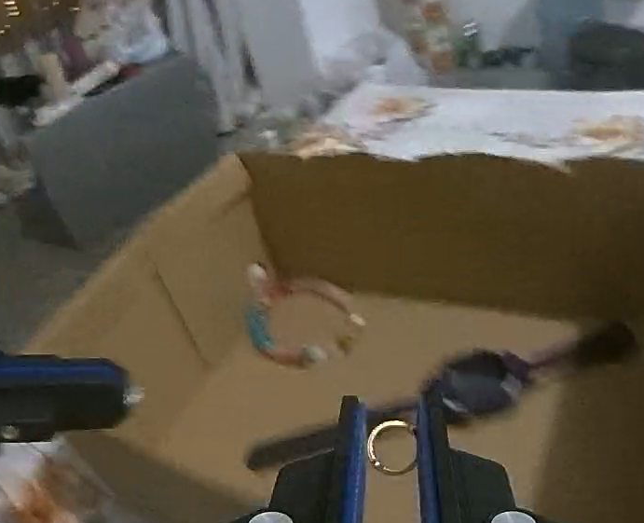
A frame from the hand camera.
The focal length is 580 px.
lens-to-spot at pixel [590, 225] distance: 29.2 centimetres
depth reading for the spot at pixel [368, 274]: 39.6 centimetres
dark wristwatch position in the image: [482, 382]
